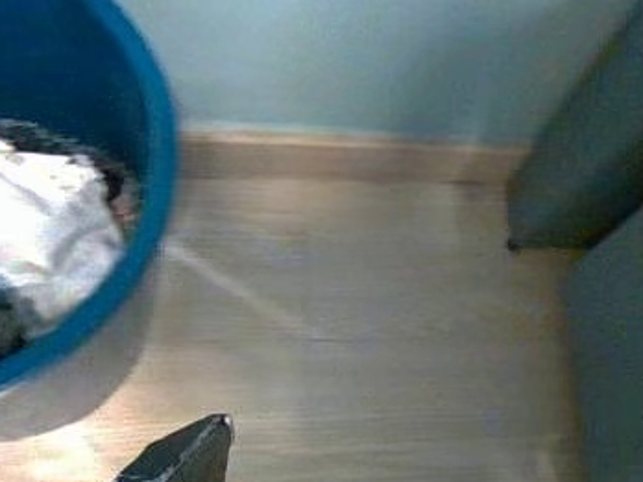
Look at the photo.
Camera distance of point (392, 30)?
61.1 centimetres
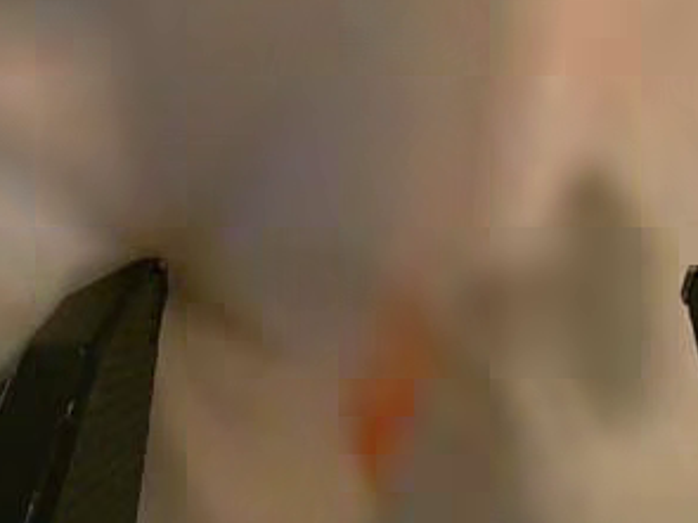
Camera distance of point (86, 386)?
8.2 centimetres
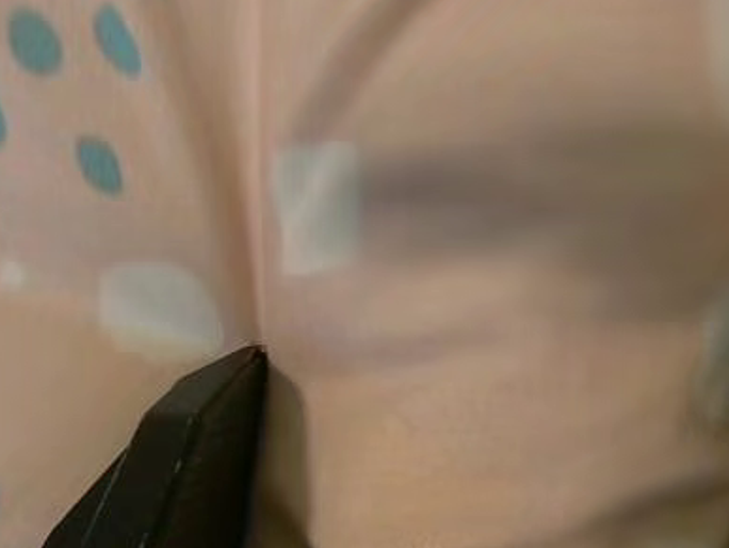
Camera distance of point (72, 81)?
11.2 centimetres
